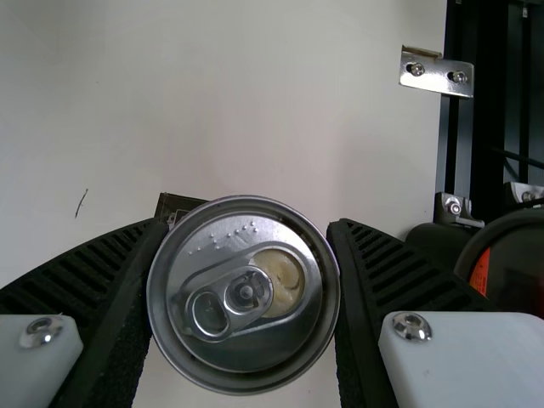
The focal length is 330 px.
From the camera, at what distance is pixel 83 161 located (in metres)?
0.252

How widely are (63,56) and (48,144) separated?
2.87 inches

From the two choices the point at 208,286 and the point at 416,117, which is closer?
the point at 208,286

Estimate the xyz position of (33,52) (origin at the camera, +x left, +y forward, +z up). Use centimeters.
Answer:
(18.9, 26.1, 11.6)

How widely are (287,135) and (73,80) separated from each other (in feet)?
0.577

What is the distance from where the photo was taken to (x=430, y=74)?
29.4cm

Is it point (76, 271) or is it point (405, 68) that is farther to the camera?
point (405, 68)

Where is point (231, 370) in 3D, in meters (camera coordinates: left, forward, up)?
(0.012, 0.096, -0.050)

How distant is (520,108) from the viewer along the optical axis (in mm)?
301

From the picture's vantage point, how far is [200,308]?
0.096m

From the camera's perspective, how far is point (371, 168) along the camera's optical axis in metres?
0.275

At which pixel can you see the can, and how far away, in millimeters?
(226,344), 97 millimeters

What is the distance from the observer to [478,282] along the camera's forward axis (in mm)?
190

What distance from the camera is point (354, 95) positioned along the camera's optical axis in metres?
0.283

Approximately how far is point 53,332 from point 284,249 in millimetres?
62

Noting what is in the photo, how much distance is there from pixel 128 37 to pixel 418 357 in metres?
0.301

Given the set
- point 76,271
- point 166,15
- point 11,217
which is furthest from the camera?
point 166,15

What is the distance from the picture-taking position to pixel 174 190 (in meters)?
0.256
